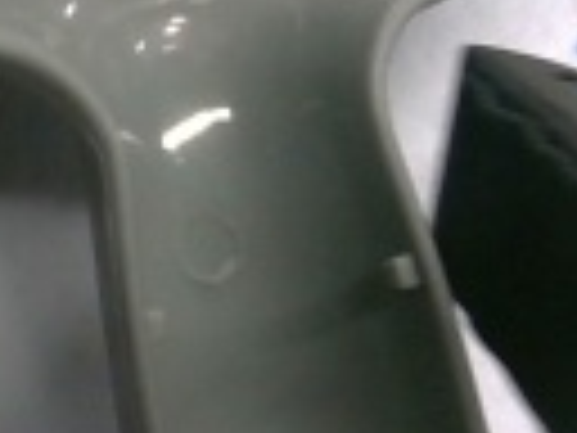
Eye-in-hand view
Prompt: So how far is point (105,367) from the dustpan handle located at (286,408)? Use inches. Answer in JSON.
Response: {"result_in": 1}

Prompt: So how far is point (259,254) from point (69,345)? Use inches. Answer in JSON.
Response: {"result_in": 1}

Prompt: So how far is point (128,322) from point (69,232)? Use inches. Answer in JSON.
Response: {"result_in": 1}

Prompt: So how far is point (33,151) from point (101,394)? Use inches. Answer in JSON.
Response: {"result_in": 1}

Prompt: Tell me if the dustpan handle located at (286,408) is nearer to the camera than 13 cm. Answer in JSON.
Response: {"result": true}

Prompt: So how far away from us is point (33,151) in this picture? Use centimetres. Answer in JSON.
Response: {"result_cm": 11}

